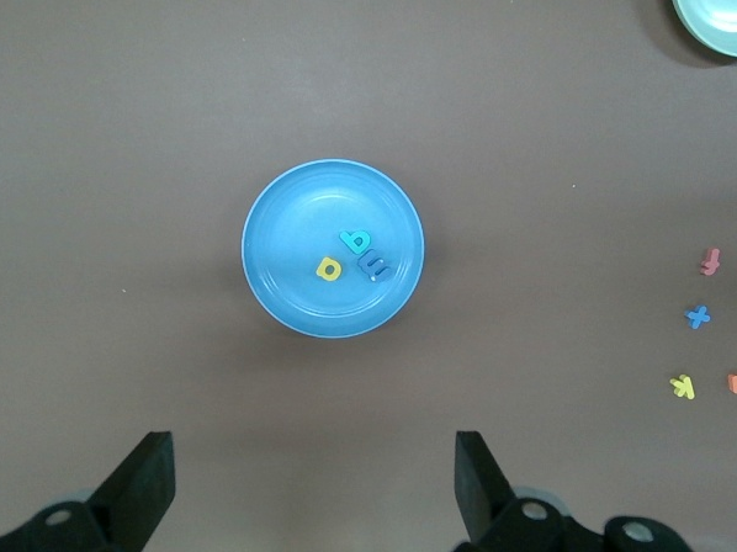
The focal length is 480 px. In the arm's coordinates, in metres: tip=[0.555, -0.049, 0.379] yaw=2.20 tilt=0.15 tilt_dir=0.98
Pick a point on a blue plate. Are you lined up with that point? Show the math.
Blue plate: at (333, 240)
Spot straight below the gripper: (319, 240)
Offset right in the picture ≈ 0.015 m
Offset up in the picture ≈ -0.001 m
Picture right, in the arm's axes = (cos(yaw), sin(yaw)) = (cos(2.20), sin(2.20)) = (-0.589, 0.808)
Picture up, in the arm's axes = (-sin(yaw), cos(yaw)) = (-0.808, -0.589)
Move = offset right × picture right + offset up × picture up = 0.015 × (-0.589, 0.808) + (-0.001) × (-0.808, -0.589) = (-0.008, 0.013) m
Goal = tip + move = (0.555, -0.049) + (-0.008, 0.013) = (0.547, -0.036) m
Distance to move = √((-0.008)² + 0.013²) = 0.015 m
Lined up (within 0.02 m)? 0.015 < 0.02, so yes
